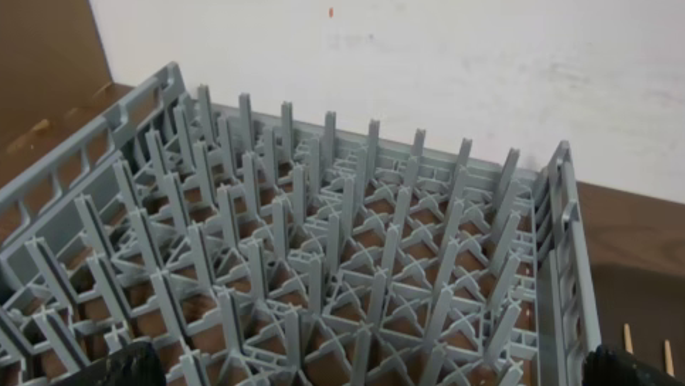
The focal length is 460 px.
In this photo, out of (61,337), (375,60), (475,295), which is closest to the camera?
(61,337)

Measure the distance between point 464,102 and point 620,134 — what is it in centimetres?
19.7

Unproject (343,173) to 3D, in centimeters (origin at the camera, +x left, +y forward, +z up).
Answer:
(-0.3, 57.2, 2.3)

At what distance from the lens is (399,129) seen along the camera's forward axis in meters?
0.645

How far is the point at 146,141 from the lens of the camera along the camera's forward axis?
0.551 metres

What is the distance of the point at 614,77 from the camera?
1.708ft

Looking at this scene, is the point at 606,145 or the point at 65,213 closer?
the point at 65,213

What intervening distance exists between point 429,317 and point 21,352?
33.8 cm

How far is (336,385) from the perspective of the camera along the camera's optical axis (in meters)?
0.373

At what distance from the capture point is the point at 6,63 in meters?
0.571

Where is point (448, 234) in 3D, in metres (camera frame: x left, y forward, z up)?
(-0.116, 0.494, -0.046)

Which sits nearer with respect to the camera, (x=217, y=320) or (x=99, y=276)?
(x=99, y=276)

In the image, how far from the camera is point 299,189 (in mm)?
512

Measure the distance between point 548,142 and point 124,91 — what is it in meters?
0.626

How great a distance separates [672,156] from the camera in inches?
21.80

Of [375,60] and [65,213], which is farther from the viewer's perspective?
[375,60]

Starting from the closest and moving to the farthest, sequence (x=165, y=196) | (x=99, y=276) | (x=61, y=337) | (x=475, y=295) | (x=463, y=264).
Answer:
(x=61, y=337) < (x=99, y=276) < (x=475, y=295) < (x=463, y=264) < (x=165, y=196)

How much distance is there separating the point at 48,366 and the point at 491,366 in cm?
36.7

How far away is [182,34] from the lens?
2.151 feet

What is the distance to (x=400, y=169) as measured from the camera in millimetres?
584

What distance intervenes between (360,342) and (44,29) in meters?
0.563

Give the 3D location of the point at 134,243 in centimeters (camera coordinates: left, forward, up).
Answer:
(20.7, 46.8, -5.0)

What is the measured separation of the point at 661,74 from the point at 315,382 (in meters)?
0.498
